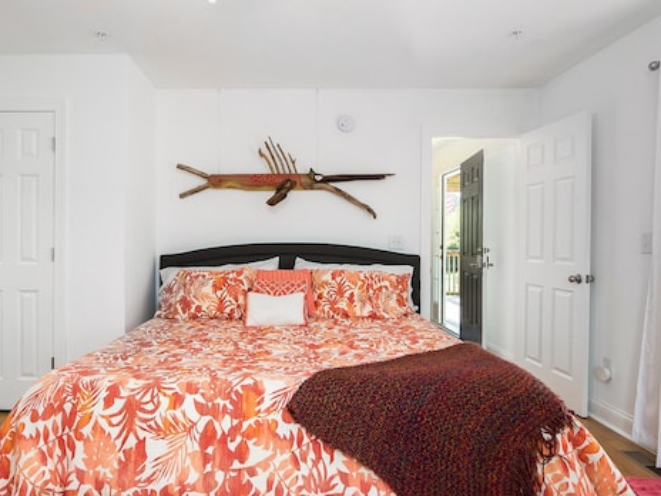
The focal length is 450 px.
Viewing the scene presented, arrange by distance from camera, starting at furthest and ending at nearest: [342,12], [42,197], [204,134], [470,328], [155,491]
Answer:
[470,328], [204,134], [42,197], [342,12], [155,491]

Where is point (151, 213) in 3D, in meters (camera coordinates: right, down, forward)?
(-1.45, -0.28, 3.49)

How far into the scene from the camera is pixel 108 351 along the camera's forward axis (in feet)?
6.61

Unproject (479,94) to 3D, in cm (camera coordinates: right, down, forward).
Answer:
(120, -126, 382)

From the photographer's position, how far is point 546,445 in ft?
4.98

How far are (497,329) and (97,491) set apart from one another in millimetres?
3935

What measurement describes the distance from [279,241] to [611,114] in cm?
242

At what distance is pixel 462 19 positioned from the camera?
2583 mm

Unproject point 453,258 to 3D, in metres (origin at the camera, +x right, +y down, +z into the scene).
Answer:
(2.07, 0.18, 8.00)

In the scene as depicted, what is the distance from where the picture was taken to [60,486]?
57.8 inches

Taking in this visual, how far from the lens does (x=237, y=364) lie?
186cm

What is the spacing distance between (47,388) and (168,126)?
2573 millimetres

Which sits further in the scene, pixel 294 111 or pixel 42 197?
pixel 294 111

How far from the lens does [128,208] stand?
118 inches

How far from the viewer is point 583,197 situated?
3140mm

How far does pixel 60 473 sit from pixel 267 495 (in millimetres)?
715

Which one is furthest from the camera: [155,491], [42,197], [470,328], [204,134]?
[470,328]

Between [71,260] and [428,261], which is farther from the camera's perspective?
[428,261]

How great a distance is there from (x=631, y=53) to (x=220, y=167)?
286cm

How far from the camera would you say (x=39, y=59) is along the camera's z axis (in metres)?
2.86

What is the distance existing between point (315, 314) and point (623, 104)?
232cm

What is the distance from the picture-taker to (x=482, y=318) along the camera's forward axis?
459 cm

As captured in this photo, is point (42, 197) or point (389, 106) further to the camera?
point (389, 106)
